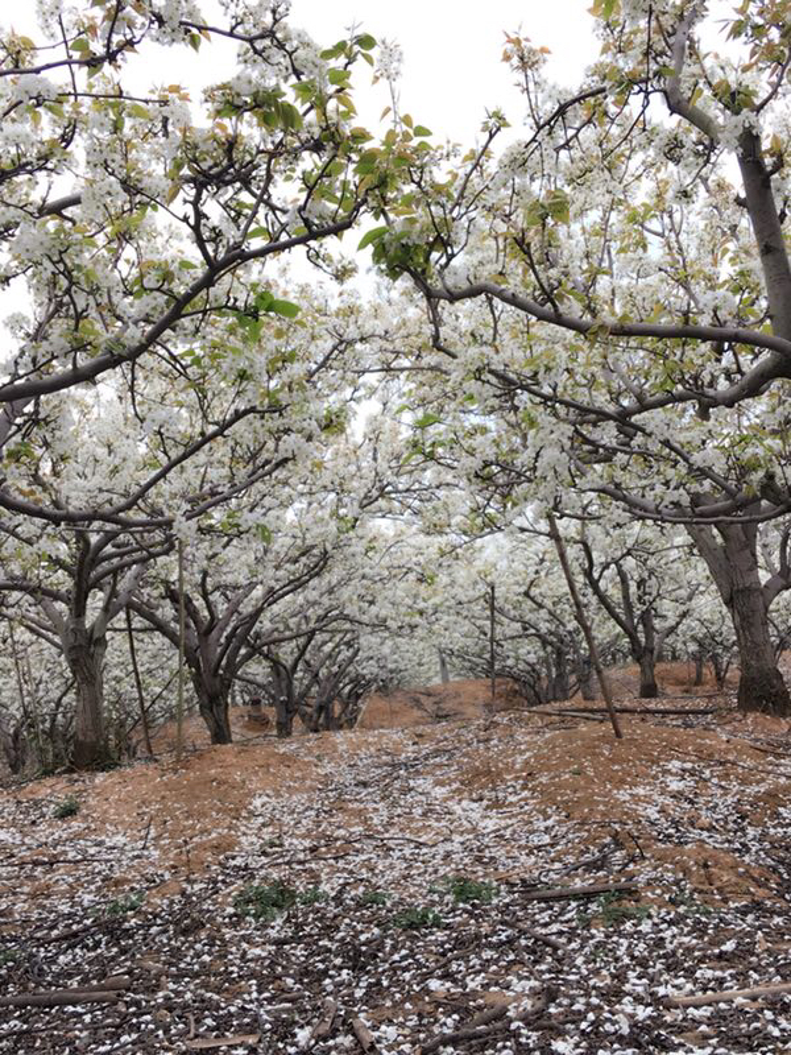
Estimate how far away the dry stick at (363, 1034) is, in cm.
373.8
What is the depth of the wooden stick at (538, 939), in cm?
444.1
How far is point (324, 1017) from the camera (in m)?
3.922
